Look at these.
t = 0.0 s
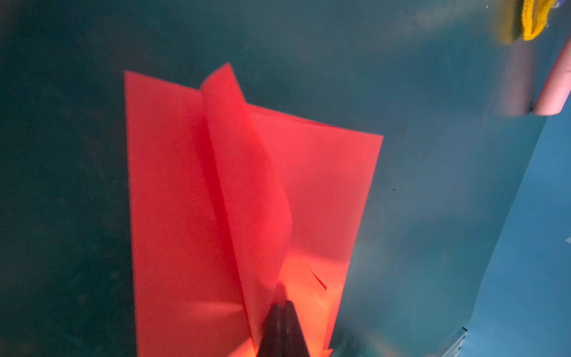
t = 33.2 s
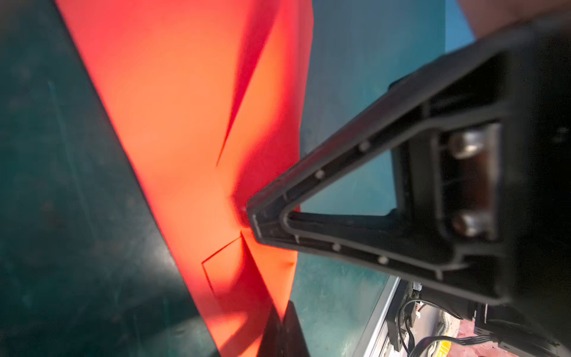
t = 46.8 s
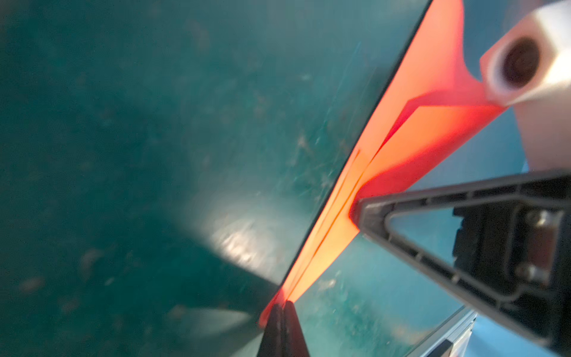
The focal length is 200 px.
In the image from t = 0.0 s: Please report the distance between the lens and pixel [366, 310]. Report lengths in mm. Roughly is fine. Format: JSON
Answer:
{"value_mm": 152}
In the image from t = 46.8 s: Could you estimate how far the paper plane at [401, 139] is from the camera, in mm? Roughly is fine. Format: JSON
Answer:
{"value_mm": 118}
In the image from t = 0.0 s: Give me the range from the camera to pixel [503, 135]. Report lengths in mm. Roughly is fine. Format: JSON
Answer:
{"value_mm": 232}
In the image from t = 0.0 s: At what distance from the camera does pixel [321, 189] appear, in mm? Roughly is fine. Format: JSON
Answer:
{"value_mm": 90}
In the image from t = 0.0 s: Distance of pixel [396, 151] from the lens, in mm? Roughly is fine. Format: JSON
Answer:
{"value_mm": 120}
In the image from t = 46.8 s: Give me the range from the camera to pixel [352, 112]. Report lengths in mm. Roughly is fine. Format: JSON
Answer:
{"value_mm": 94}
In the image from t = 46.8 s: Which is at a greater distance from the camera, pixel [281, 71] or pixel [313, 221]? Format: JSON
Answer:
{"value": "pixel [313, 221]"}
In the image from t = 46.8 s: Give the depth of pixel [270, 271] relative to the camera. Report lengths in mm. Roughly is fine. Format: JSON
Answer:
{"value_mm": 90}
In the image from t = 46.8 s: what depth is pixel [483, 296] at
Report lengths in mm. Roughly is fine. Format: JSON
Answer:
{"value_mm": 87}
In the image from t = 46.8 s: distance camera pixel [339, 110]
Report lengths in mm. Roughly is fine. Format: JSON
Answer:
{"value_mm": 89}
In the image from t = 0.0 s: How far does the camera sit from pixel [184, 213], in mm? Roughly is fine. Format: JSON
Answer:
{"value_mm": 61}
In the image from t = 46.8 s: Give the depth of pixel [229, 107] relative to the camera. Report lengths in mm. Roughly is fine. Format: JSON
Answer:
{"value_mm": 64}
